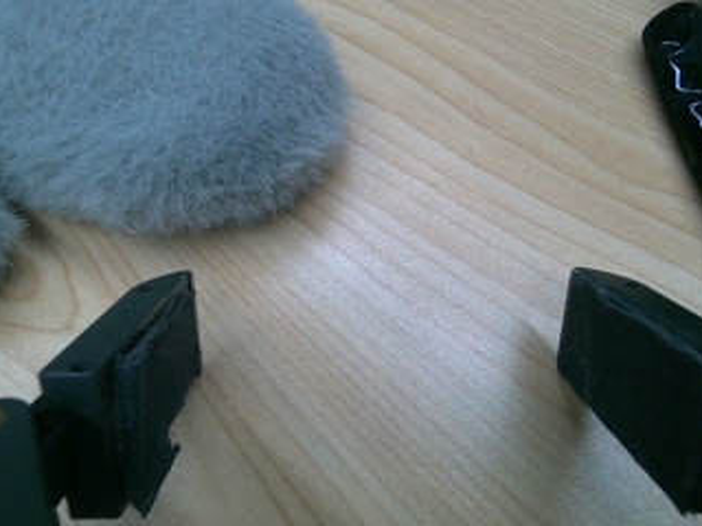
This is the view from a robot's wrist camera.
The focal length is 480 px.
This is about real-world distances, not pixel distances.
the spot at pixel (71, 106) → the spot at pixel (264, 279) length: 2 inches
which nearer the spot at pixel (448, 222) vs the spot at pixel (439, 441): The spot at pixel (439, 441)
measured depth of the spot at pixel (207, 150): 4 inches
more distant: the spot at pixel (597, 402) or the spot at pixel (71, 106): The spot at pixel (71, 106)
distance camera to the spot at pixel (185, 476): 4 inches
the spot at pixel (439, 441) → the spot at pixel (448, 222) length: 2 inches
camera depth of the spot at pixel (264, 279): 4 inches
